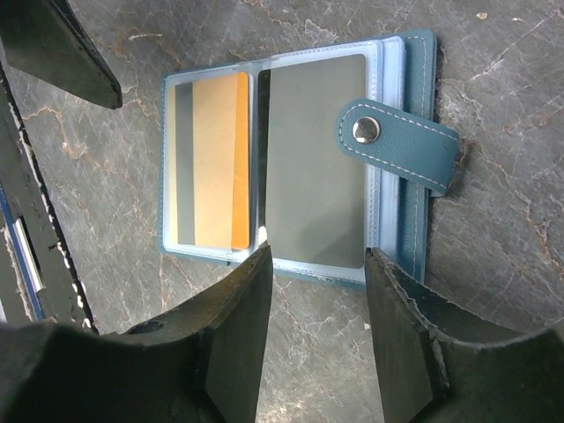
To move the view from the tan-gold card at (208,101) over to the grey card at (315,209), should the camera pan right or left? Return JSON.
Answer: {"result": "right"}
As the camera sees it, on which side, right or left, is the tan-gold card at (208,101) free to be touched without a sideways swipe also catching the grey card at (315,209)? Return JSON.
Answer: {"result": "left"}
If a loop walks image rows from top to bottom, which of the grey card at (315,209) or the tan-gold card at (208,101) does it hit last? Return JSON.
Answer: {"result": "the grey card"}
